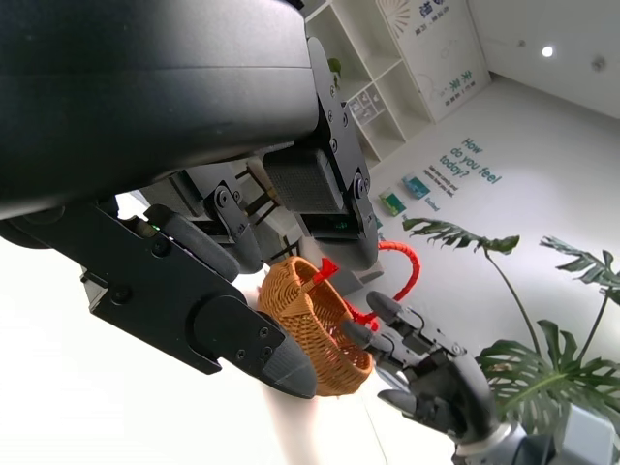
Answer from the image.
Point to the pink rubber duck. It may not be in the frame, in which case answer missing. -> missing
Can you measure the point at (x=397, y=35) to the point at (x=437, y=268) (centimetres)? Leave out the unit. -> 218.1
Find the basket. Give the pixel, then the depth in centimetres. It may not be in the frame, in which case answer missing. -> (x=310, y=320), 44.1cm
Check whether the point at (x=9, y=379) lies at a greater depth than the point at (x=215, y=69). (yes/no) -> Yes.
